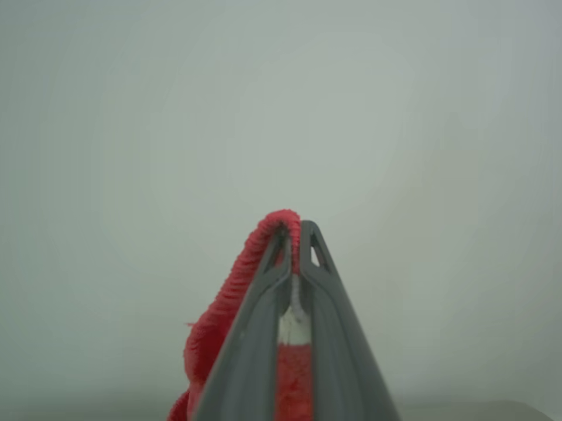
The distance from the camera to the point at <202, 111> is 47 cm.
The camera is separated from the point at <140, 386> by 52 cm.
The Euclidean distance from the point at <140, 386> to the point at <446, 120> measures 72 cm.
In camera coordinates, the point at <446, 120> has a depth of 45 cm.
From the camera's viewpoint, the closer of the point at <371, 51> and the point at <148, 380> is the point at <371, 51>.
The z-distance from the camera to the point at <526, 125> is 47 cm.
